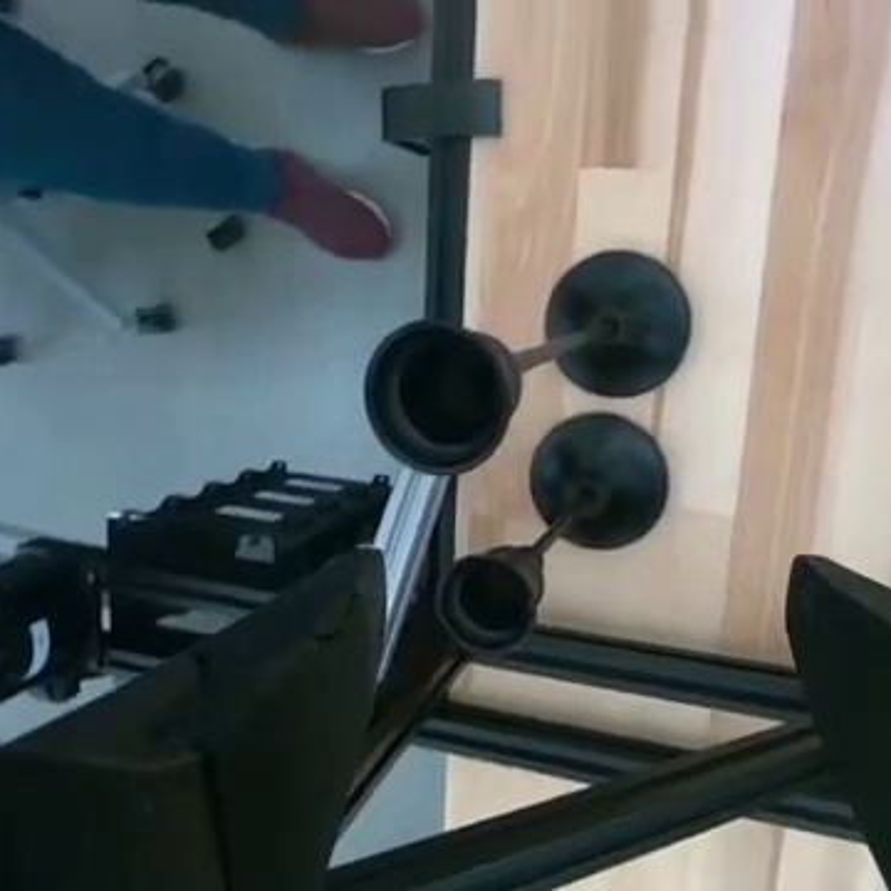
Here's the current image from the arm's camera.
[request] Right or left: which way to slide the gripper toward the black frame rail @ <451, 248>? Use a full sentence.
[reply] Aligning the TCP with the black frame rail @ <451, 248> requires a shift to the left.
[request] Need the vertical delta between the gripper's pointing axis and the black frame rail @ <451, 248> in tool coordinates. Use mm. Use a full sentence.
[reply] In the gripper frame, the vertical correction needed to align with the black frame rail @ <451, 248> is 9 mm up.
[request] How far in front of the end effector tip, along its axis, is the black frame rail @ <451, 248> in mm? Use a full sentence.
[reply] The gripper's remaining advance to be level with the black frame rail @ <451, 248> is 310 mm.
